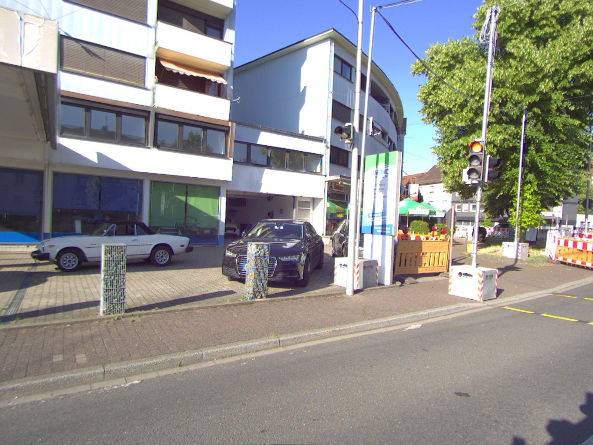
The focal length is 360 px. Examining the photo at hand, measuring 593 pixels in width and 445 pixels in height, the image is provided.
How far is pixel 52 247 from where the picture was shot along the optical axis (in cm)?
888

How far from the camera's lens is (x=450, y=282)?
26.9 ft

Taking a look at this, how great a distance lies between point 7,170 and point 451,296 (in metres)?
15.5

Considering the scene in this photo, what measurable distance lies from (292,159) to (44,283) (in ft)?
57.3

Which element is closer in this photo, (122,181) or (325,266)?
(325,266)

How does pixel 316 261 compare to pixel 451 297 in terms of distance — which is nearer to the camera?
pixel 451 297

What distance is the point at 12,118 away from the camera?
10.5 m

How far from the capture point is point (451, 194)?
69.0m

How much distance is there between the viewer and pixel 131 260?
441 inches

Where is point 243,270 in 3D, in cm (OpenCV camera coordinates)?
(-96, 82, 654)

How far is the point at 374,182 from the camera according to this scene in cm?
899

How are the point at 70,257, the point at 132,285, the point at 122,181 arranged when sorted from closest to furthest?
the point at 132,285
the point at 70,257
the point at 122,181

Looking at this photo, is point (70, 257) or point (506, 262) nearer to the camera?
point (70, 257)

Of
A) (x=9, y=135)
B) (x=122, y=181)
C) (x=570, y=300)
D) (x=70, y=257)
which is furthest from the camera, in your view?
(x=122, y=181)

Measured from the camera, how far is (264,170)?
63.8 ft

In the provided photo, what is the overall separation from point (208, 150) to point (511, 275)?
13.0 meters

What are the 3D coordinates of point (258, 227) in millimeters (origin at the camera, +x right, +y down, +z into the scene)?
(-1060, 140, 9992)

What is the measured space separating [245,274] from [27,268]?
6.60 metres

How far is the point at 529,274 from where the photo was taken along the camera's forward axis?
11.5 m

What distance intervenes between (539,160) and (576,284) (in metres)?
7.96

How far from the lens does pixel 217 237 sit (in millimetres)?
18046

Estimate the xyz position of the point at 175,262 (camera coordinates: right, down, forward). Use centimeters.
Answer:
(-359, 114, 1071)

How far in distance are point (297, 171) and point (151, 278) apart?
1358 centimetres
